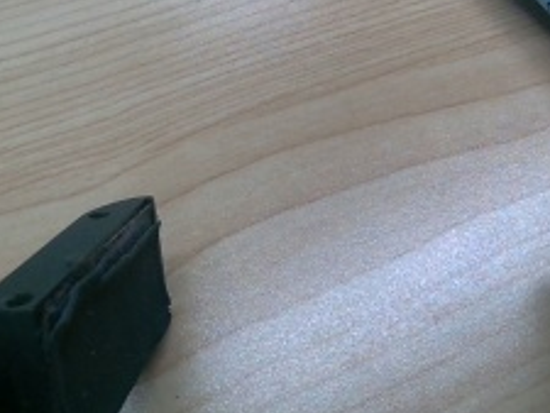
[request] How much distance separates the camera from point column 382, row 69?
[reply] 130 millimeters
[request] How much distance separates the camera from point column 338, row 135?
[reply] 122 millimeters
[request] How much distance separates the camera from point column 548, row 194?
[reply] 110 millimeters
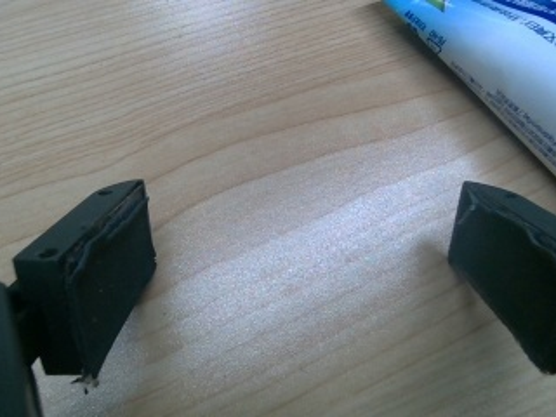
[request] How much distance separates the camera from point column 445, row 327?
[reply] 98 millimeters
[request] How much distance separates the camera from point column 91, row 259?
[reply] 67 millimeters
[request] How much distance separates the camera from the tube located at column 555, row 96?
[reply] 103 millimeters
